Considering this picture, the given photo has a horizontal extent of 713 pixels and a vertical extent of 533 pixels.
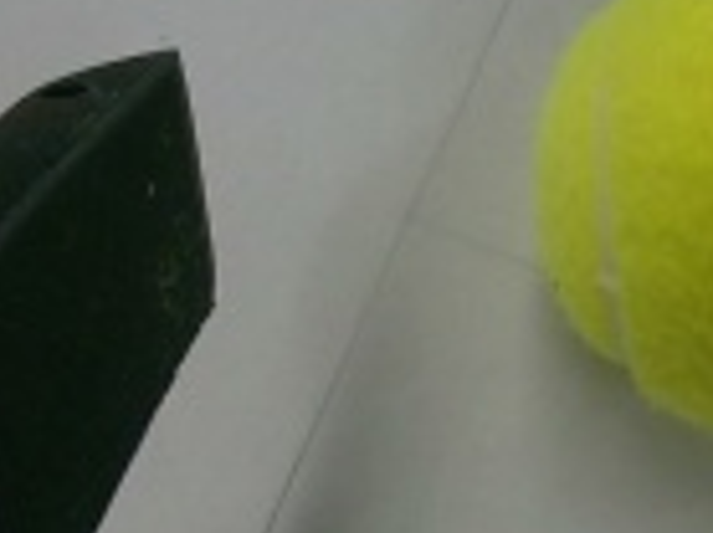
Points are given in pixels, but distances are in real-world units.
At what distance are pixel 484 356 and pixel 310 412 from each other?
26mm

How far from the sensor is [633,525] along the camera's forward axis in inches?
6.05

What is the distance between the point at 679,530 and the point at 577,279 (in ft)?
0.160

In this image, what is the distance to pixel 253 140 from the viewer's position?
0.175m

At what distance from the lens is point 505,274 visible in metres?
0.168

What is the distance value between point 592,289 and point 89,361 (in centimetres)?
5.9

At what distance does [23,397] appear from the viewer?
81 millimetres

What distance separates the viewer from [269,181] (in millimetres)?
173

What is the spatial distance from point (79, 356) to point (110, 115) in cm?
1.9

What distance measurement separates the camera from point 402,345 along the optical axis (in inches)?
6.42

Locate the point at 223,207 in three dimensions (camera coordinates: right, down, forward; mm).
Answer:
(-19, -9, 171)

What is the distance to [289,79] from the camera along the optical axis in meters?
0.180

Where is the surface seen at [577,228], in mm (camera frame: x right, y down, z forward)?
(25, -4, 122)

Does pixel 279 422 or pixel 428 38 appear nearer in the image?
pixel 279 422

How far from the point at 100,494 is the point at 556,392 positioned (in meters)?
0.085

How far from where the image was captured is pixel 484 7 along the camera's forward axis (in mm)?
186

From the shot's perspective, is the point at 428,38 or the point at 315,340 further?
the point at 428,38

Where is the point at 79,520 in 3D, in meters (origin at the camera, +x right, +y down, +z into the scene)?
(-0.019, 0.018, 0.088)

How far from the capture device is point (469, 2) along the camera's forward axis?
0.612ft

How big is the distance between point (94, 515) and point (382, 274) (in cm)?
8.3
